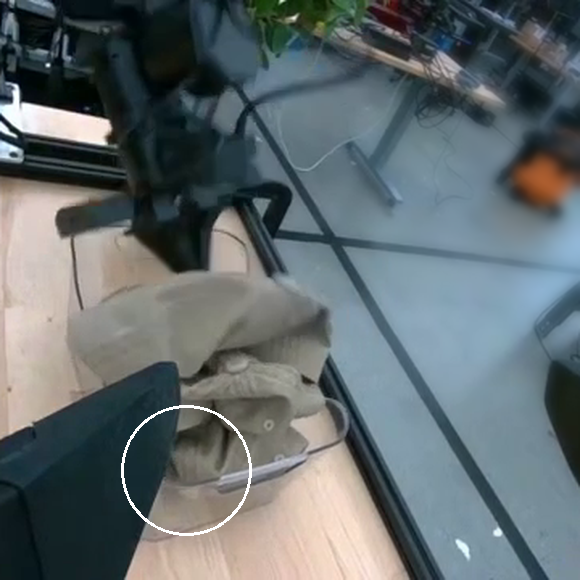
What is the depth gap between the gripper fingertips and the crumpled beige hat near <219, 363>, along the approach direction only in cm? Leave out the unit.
22.4

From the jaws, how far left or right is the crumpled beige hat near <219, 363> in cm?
left 7.3

